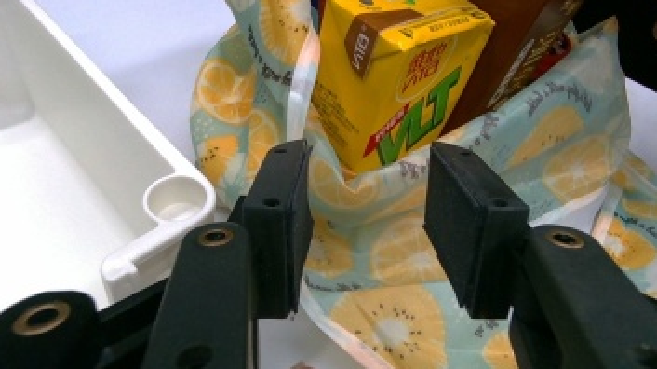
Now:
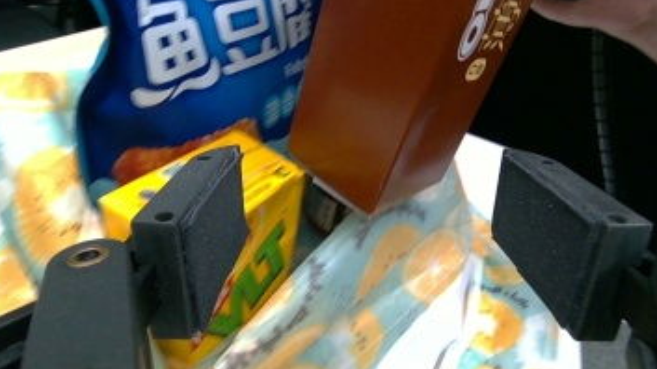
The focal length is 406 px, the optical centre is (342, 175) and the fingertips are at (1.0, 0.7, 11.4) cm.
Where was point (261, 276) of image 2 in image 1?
[424, 120]
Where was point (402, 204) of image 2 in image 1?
[572, 84]
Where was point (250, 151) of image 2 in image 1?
out of view
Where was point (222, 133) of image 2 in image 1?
out of view
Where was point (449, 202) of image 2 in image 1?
[615, 104]
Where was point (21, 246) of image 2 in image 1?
[260, 38]
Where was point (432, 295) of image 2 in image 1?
[569, 195]
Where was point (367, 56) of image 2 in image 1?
out of view
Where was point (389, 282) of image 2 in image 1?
[533, 170]
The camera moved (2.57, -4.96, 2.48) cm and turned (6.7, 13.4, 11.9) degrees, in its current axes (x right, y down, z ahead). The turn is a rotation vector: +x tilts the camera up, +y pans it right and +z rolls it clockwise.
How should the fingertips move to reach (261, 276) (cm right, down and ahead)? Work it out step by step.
Match in image 1: (424, 120)
Lens distortion: small
Without the rotation = (424, 120) rotated by (-6.7, -13.4, -11.9) degrees = (320, 163)
Parallax in y = 163 - 276 = -113 px
Pixels from centre = 163 - 175 = -12 px
Depth = (focal length · move down - pixels from centre · move ahead) / parallax = (406 · (-4.96) - (-12) · 2.48) / (-113) = (-2013.76 - (-29.76)) / (-113) = -1984 / (-113) = 17.6 cm
Right of the camera = (x - centre x) · depth / focal length = (261 - 342) · 17.6 / 406 = -3.5 cm
Down from the camera = (y - centre y) · depth / focal length = (276 - 175) · 17.6 / 406 = 4.4 cm
From the fingertips = (right, down, depth) - fingertips = (-3.5, 4.4, 17.6) - (1.0, 0.7, 11.4) = (-4.5, 3.7, 6.2) cm
Would closing now pinch that exact spot? no
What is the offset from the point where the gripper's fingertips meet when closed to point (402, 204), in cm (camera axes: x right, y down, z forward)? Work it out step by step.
Match in image 1: (572, 84)
Lens distortion: small
Without the rotation = (572, 84) rotated by (-6.7, -13.4, -11.9) degrees = (441, 107)
Parallax in y = 107 - 204 = -97 px
Pixels from centre = 107 - 175 = -68 px
Depth = (focal length · move down - pixels from centre · move ahead) / parallax = (406 · (-4.96) - (-68) · 2.48) / (-97) = (-2013.76 - (-168.64)) / (-97) = -1845.12 / (-97) = 19.0 cm
Right of the camera = (x - centre x) · depth / focal length = (402 - 342) · 19.0 / 406 = 2.8 cm
Down from the camera = (y - centre y) · depth / focal length = (204 - 175) · 19.0 / 406 = 1.4 cm
From the fingertips = (right, down, depth) - fingertips = (2.8, 1.4, 19.0) - (1.0, 0.7, 11.4) = (1.8, 0.7, 7.6) cm
Would closing now pinch that exact spot? no
